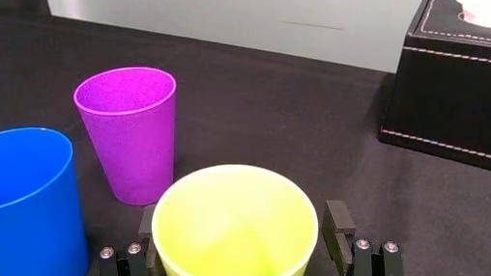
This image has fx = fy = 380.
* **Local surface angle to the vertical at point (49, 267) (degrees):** 9 deg
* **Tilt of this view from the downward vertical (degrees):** 55 deg
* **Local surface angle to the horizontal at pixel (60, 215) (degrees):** 83 deg
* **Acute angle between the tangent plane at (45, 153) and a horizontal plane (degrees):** 82 deg
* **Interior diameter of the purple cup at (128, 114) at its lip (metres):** 0.060 meters
